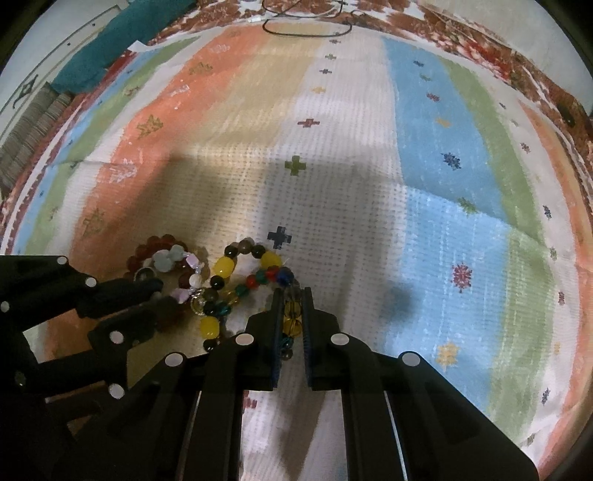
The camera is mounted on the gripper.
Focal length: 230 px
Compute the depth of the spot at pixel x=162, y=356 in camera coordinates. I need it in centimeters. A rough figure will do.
13 cm

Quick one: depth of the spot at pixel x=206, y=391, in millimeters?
52 mm

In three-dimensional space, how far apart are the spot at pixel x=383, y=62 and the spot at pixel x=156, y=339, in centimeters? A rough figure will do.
42 cm

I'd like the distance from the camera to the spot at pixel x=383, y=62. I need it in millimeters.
237 mm

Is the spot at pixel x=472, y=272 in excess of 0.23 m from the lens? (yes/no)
no

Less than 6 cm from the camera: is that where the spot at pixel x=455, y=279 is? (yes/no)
no

